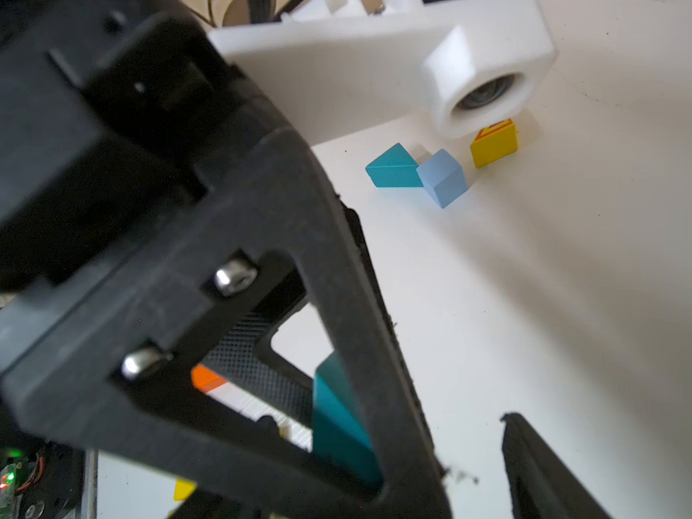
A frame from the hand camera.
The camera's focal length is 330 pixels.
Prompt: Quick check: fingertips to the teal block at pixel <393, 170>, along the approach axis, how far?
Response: ~244 mm

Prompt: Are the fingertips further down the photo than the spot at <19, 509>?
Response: no

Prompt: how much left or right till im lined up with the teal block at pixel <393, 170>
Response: right by 9 mm

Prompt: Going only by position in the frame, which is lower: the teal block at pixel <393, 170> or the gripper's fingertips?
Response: the gripper's fingertips

